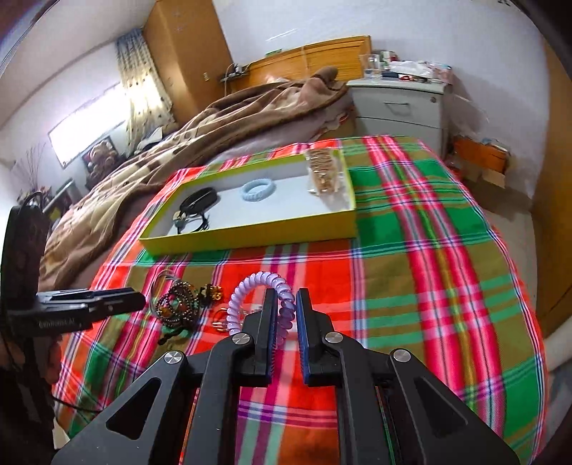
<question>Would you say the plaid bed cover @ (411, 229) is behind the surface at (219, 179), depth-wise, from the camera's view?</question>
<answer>No</answer>
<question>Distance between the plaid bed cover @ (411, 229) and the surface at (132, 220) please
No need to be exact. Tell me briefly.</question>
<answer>Close to 65cm.</answer>
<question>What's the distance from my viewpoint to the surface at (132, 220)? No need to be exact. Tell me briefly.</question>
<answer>Roughly 52cm from the viewpoint.</answer>
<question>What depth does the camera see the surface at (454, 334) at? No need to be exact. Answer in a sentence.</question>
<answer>The camera is 11cm from the surface at (454, 334).</answer>
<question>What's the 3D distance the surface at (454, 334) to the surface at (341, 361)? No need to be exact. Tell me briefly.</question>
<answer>About 12cm.</answer>
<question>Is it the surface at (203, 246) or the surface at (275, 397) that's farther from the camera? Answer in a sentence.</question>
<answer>That would be the surface at (203, 246).</answer>
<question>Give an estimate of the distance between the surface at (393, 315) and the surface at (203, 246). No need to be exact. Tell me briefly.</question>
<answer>approx 21cm</answer>
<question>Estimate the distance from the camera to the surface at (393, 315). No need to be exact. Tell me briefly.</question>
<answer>14cm.</answer>
